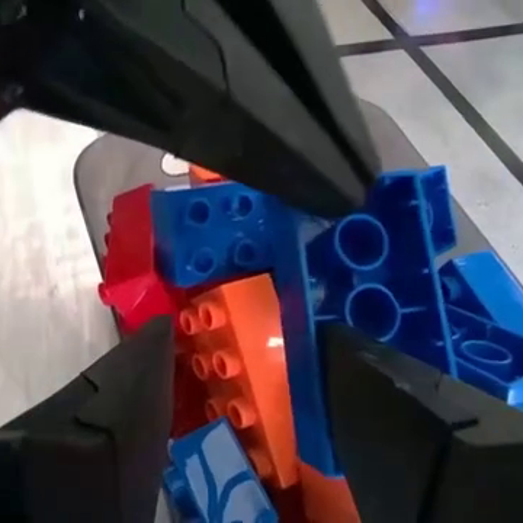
When the blue block at (211,217) is pulled away from the blue two-by-several brick at (356,276), which side of the blue block at (211,217) goes first, right or left?
Answer:
left
After exchanging the two side halves of this picture, would the left half contain the blue two-by-several brick at (356,276)?
Answer:
yes
